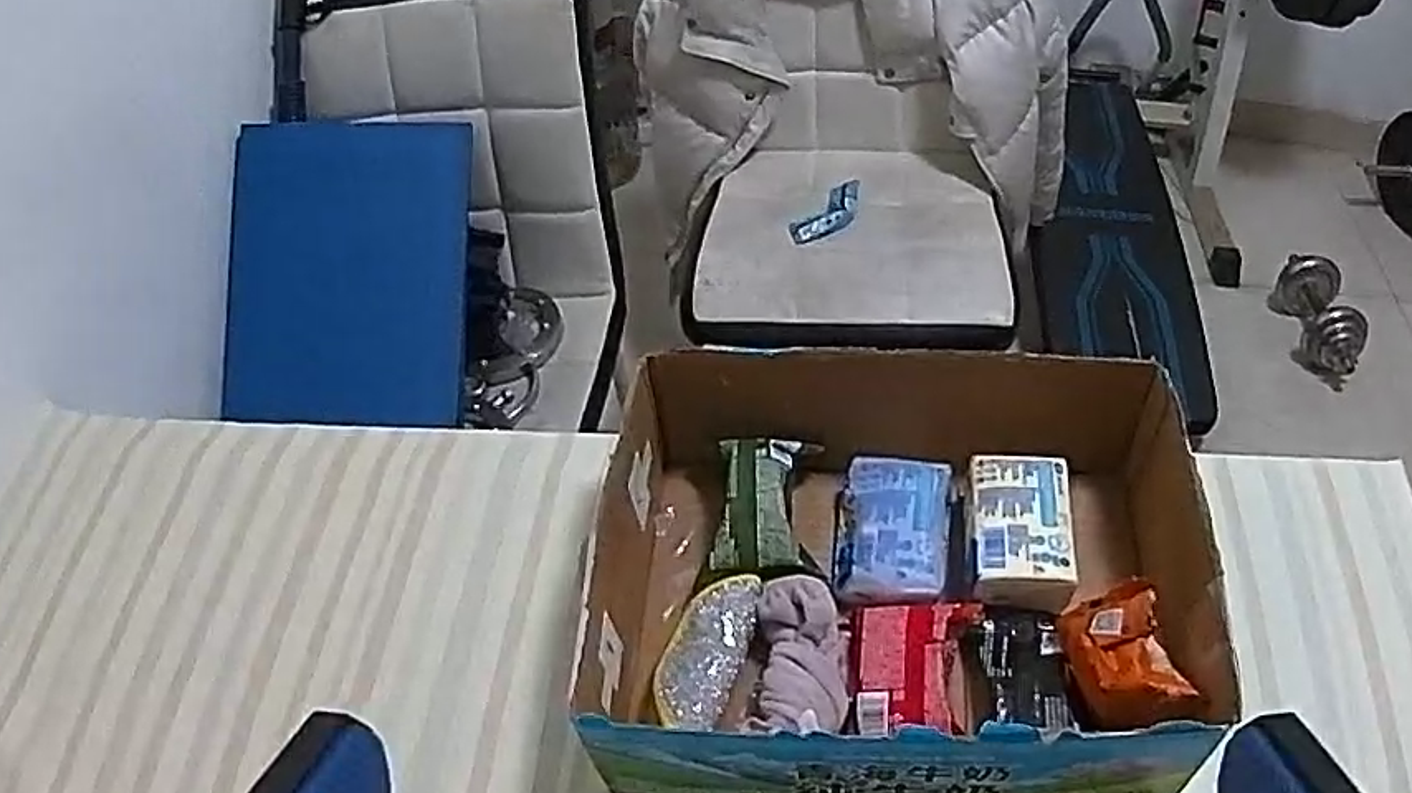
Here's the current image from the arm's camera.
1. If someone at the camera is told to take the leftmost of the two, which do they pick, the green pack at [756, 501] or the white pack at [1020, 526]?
the green pack
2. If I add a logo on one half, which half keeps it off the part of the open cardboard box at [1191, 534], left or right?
left
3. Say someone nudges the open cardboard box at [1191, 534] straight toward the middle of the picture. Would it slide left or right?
left
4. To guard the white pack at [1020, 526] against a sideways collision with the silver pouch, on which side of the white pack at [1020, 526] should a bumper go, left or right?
left
